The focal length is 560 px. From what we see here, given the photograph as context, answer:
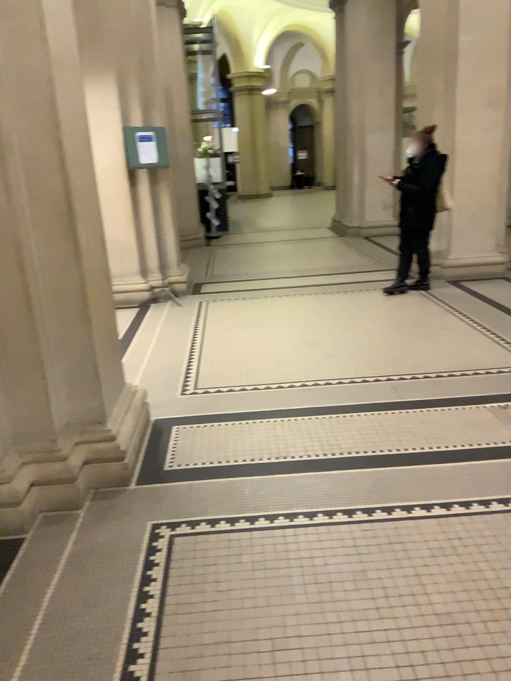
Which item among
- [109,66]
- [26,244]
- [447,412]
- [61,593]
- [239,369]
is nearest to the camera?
[61,593]

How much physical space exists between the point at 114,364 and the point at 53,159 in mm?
947

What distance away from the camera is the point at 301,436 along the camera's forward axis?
2992 millimetres

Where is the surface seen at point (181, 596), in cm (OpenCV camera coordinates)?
(-25, 90, 192)

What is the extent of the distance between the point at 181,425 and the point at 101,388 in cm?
68

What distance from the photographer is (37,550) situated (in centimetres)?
219

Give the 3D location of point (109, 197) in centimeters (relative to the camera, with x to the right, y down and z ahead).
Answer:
(-78, -73, 301)

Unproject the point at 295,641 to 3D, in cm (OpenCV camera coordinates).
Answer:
(13, 94, 172)

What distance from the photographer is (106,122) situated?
2822 millimetres

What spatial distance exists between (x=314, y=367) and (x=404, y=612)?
2251mm

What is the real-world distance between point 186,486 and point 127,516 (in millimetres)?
307

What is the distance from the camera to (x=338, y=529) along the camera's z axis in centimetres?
219

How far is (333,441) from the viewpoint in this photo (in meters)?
2.91

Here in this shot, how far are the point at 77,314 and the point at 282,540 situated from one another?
134 centimetres

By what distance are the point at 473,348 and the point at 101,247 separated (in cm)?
279

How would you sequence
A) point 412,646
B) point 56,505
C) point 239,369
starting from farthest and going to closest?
point 239,369 → point 56,505 → point 412,646

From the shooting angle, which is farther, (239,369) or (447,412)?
(239,369)

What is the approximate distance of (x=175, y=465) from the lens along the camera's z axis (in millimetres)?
2754

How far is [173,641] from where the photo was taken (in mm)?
1745

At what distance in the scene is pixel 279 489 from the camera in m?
2.50

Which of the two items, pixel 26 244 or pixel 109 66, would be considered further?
pixel 109 66

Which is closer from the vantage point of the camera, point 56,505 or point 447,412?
point 56,505

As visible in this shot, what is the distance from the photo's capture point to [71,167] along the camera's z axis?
7.74 feet
